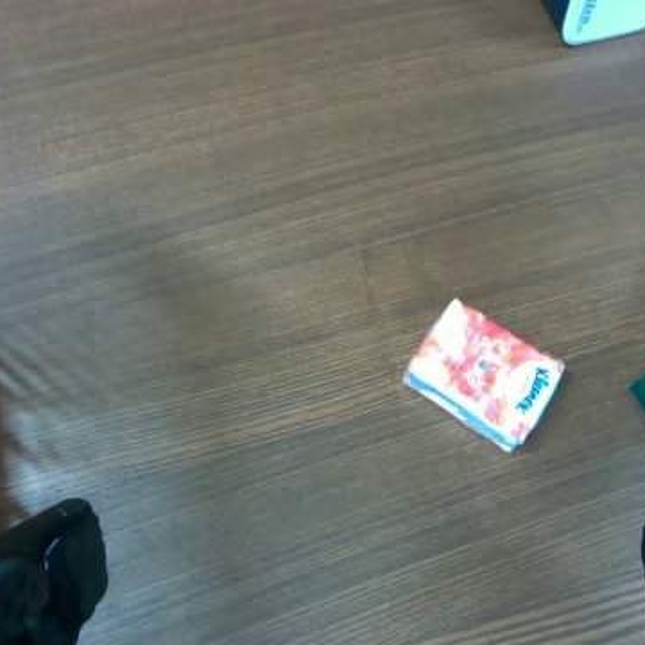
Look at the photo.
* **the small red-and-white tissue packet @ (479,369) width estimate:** 2.9 inches
